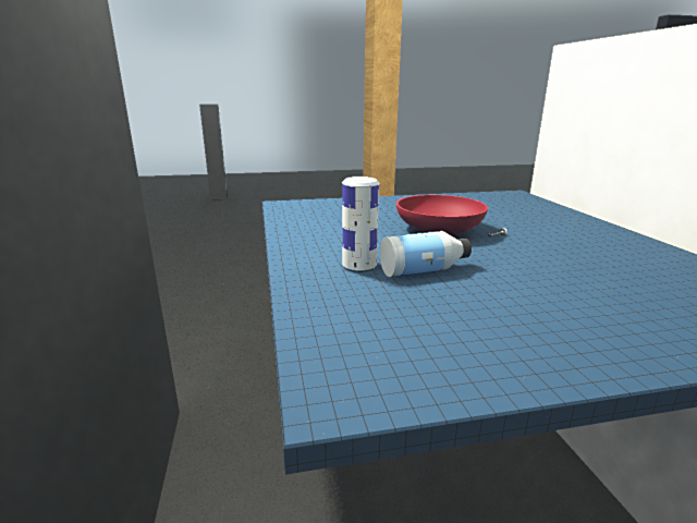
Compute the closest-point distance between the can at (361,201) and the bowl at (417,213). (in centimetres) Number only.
13.3
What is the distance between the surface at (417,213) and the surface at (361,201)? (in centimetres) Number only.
19.3
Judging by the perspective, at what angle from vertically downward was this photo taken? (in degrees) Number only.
68
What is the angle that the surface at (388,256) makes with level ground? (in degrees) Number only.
90
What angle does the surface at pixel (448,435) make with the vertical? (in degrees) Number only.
0
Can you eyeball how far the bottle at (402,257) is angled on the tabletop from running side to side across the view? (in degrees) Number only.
18
